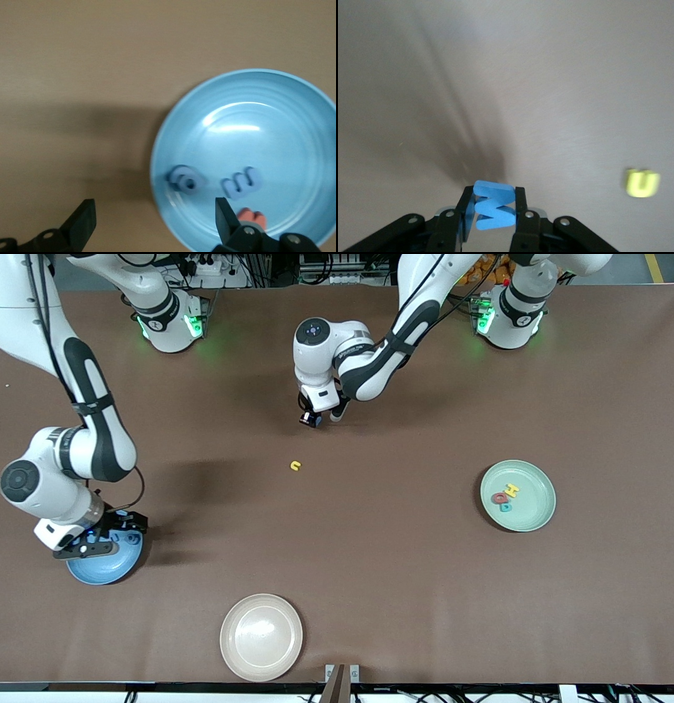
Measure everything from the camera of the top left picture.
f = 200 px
pre-approach TCP alignment for the blue plate at (294,131)	142 millimetres right, 48 millimetres up
the blue plate at (294,131) along-axis distance ahead of gripper	52 millimetres
